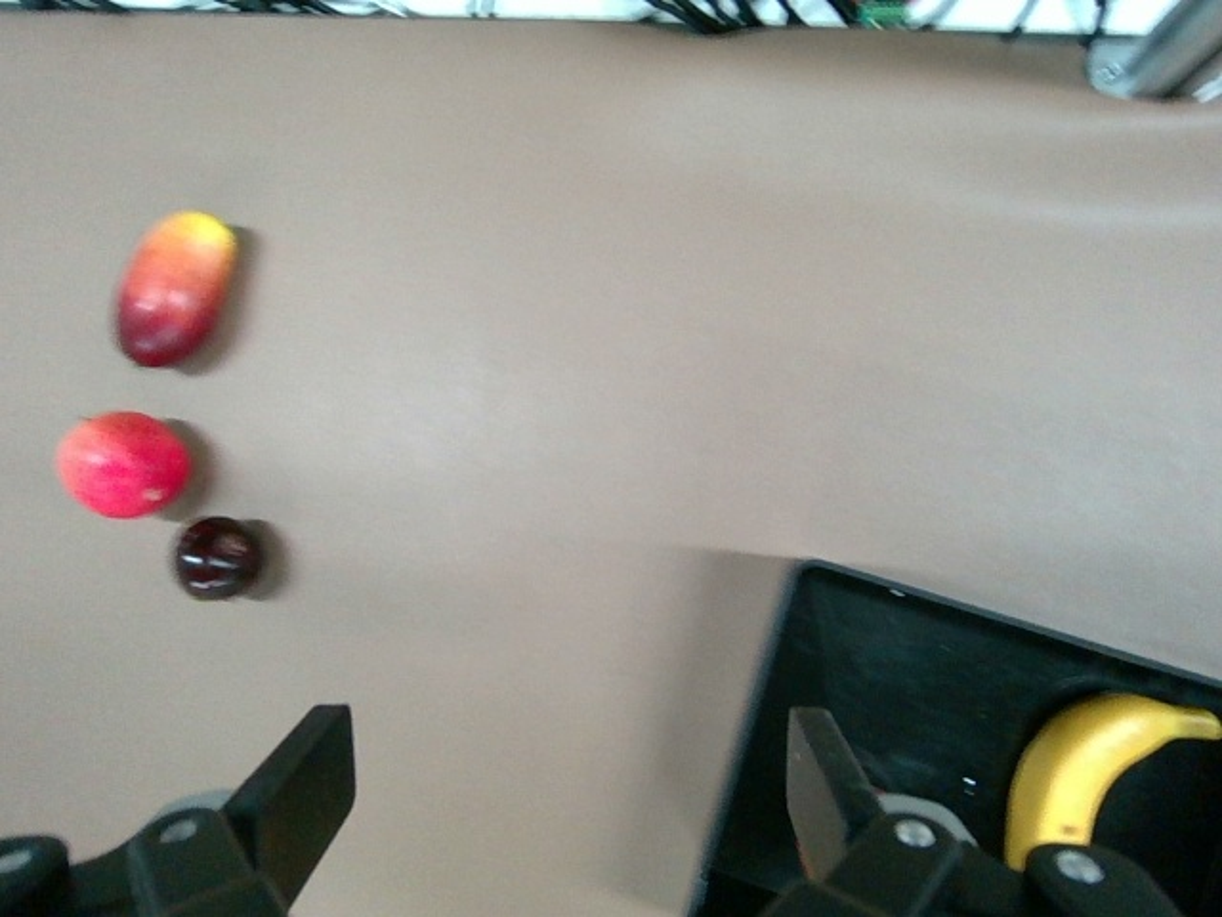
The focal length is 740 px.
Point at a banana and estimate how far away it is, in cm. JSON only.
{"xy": [1104, 734], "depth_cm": 43.2}
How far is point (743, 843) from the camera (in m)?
0.50
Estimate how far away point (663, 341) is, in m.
0.51
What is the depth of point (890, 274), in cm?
49.1
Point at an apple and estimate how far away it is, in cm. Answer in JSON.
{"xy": [121, 459], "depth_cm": 51.1}
